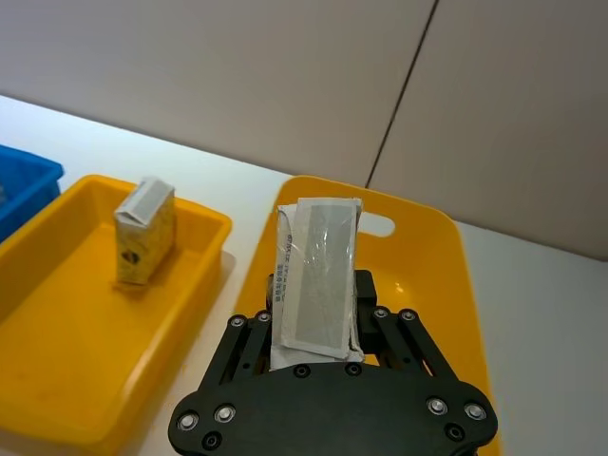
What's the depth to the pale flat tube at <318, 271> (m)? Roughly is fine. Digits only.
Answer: 0.15
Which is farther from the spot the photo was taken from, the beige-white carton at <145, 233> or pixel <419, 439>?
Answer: beige-white carton at <145, 233>
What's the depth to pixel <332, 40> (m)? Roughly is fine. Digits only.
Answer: 0.46
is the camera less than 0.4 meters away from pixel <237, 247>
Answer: No.
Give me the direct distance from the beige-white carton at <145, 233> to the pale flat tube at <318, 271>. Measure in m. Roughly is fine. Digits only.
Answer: 0.25
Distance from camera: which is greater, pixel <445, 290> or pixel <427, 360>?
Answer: pixel <445, 290>
